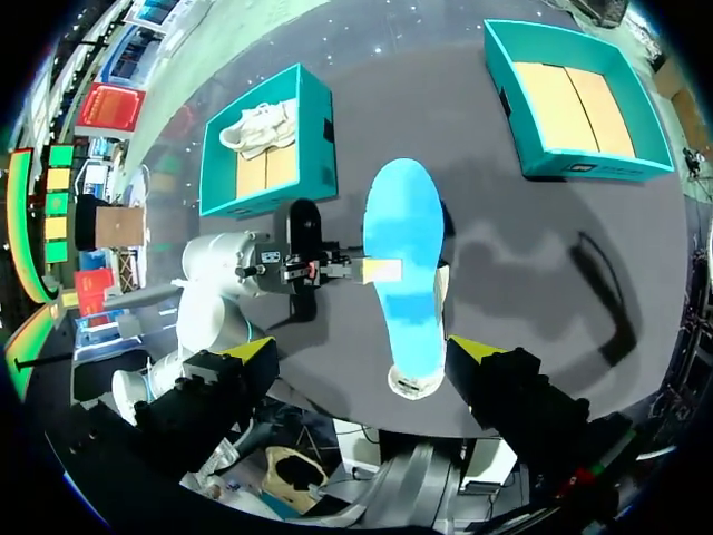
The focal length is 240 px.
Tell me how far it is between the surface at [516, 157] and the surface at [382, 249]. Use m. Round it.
About 0.35 m.

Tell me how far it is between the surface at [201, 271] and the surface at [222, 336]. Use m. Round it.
About 0.11 m.

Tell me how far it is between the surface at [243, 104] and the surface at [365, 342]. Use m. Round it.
About 0.69 m.

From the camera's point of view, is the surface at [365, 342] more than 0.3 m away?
Yes.

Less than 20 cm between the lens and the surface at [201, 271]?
No.

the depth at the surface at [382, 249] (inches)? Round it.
About 10 in.

